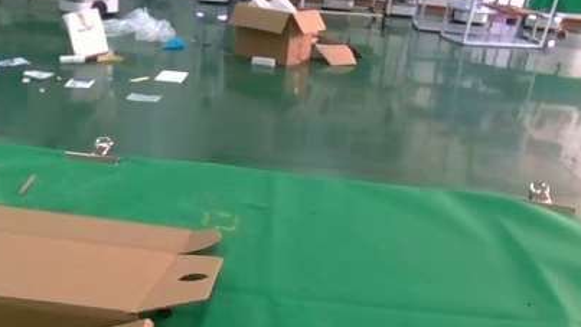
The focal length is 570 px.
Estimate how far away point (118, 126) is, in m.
2.94
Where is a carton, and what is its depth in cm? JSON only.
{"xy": [278, 35], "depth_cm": 404.2}
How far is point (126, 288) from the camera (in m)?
0.43
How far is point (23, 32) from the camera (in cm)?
433.2
